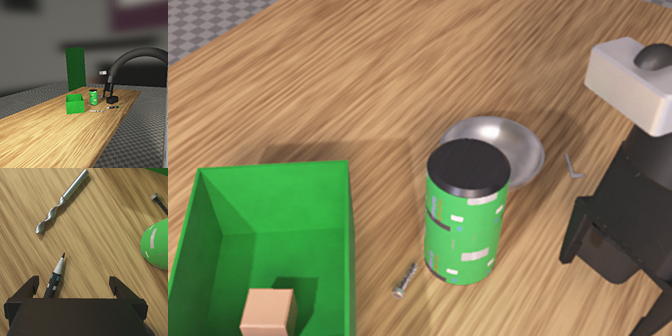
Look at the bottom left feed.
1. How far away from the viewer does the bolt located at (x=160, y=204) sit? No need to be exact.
10 in
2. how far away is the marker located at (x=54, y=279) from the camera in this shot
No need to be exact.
9 in
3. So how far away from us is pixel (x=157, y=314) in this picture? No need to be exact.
10 in
